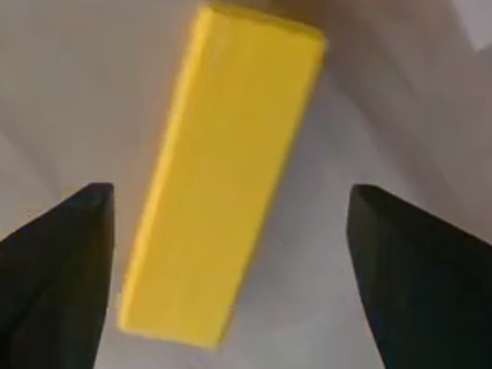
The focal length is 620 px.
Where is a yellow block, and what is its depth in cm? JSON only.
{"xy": [251, 65], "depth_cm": 13.8}
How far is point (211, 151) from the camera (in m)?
0.147
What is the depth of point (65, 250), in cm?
7.7
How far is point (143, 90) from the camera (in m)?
0.155
